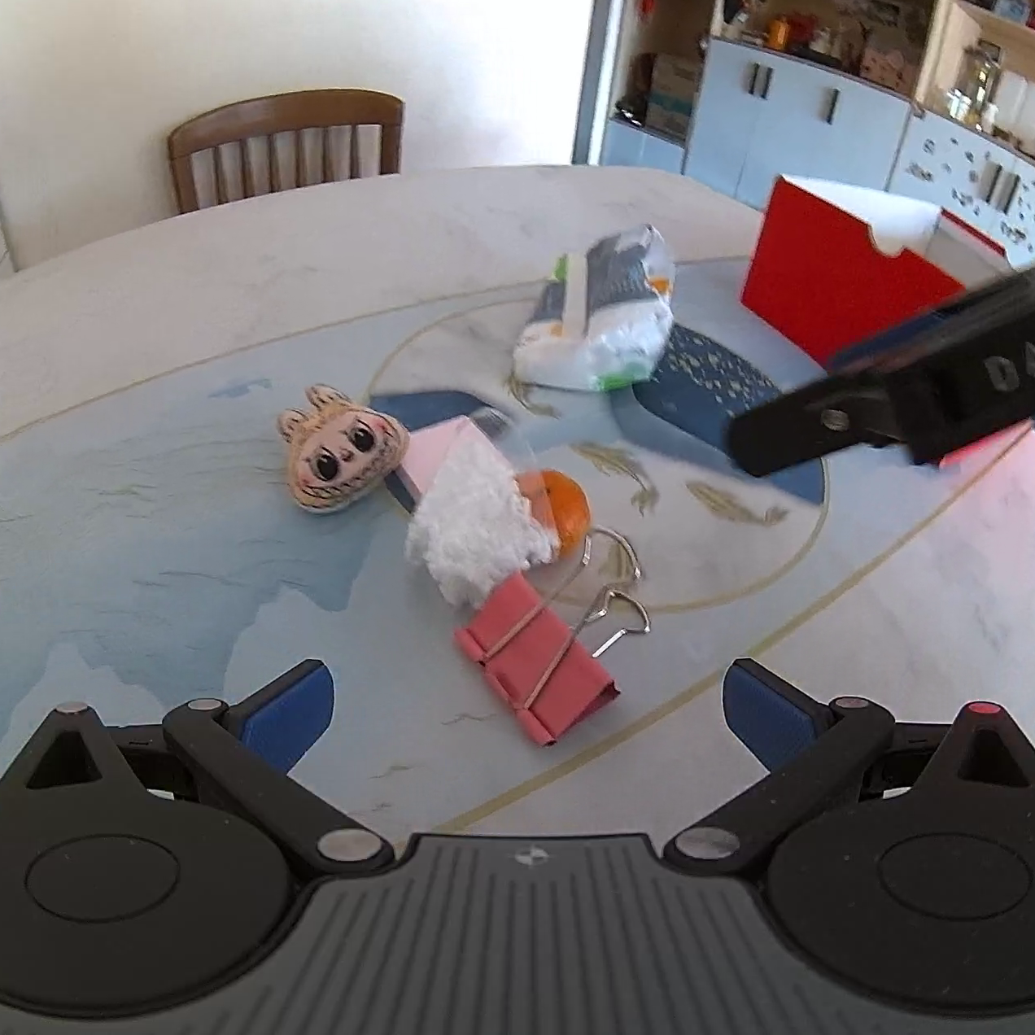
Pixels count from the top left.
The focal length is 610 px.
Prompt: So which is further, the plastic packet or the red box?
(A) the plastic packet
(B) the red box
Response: B

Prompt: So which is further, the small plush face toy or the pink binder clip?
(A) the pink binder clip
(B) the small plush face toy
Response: B

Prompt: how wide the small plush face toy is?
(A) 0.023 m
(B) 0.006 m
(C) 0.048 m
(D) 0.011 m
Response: C

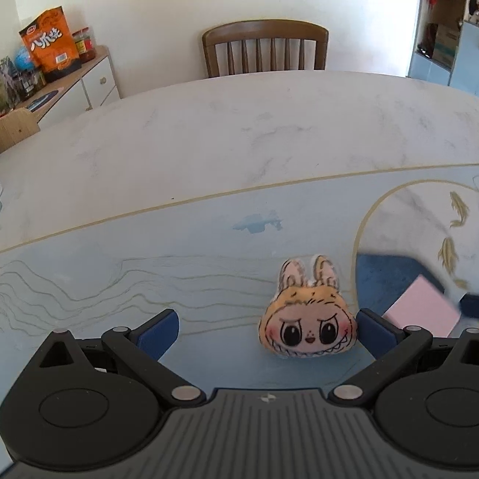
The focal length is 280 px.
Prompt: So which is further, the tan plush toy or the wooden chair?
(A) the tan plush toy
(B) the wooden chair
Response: B

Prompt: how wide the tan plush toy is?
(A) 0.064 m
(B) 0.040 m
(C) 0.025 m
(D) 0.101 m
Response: B

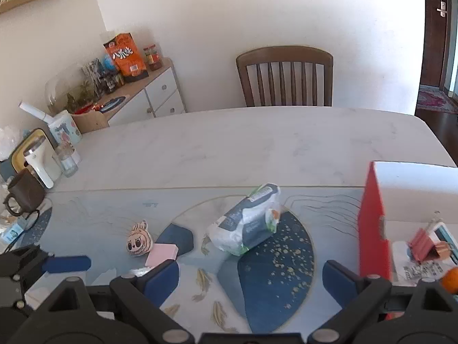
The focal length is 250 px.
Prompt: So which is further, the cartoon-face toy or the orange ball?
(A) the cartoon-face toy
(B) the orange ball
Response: A

